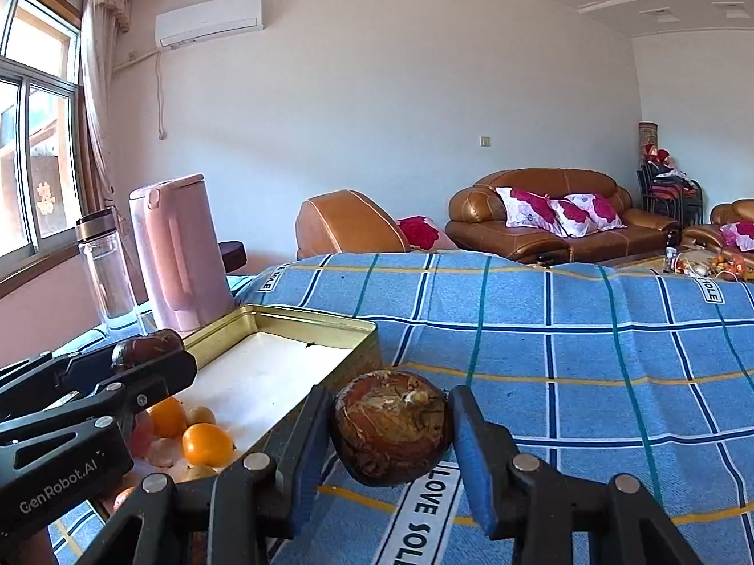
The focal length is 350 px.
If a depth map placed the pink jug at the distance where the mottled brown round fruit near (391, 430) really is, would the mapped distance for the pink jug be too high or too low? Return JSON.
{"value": "too low"}

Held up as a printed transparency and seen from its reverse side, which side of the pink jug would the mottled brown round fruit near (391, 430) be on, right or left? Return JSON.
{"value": "left"}

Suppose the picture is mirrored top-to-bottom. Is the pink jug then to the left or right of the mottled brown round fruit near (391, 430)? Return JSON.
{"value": "left"}

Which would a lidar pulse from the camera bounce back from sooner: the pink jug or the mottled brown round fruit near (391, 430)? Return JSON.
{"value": "the mottled brown round fruit"}

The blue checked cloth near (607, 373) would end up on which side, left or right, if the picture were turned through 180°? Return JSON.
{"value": "left"}

